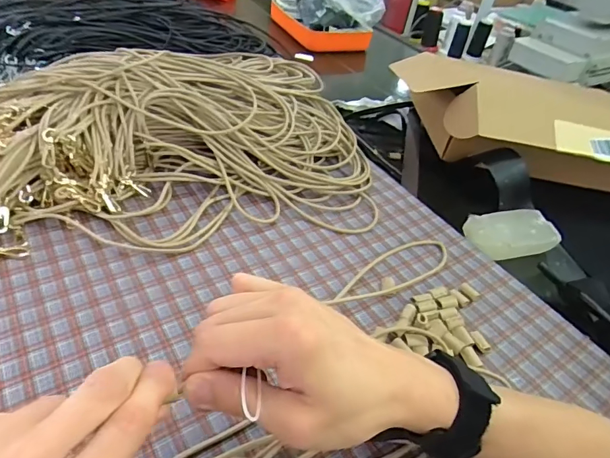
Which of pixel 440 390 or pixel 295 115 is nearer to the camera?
pixel 440 390

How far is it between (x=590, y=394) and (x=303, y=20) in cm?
98.6

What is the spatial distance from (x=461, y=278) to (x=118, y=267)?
361mm

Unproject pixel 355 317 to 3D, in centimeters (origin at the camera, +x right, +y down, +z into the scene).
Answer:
(5.0, 8.7, 42.3)

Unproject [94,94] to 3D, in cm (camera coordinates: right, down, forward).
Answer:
(-23.9, -15.2, 49.1)

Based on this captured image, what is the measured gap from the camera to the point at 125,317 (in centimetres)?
38.9

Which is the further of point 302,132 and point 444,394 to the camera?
point 302,132

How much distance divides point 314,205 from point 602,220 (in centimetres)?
54.6

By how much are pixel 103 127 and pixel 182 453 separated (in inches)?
14.23

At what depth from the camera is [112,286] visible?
0.414 metres

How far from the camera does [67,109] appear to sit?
0.483 meters

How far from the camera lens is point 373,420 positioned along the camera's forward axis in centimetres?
23.9

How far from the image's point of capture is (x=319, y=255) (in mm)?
477

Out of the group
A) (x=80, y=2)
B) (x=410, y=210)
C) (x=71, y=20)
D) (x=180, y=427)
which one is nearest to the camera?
(x=180, y=427)

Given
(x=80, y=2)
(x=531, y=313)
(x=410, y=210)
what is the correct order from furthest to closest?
(x=80, y=2), (x=410, y=210), (x=531, y=313)

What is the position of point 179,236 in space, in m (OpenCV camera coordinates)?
(-0.138, 0.008, 0.474)

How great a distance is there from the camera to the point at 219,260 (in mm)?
455

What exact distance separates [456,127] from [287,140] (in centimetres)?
23.3

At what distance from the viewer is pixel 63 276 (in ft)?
1.364

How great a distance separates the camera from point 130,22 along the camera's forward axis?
79.0cm

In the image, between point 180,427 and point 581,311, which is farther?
point 581,311

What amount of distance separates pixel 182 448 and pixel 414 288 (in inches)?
10.58

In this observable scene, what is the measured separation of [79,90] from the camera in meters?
0.498
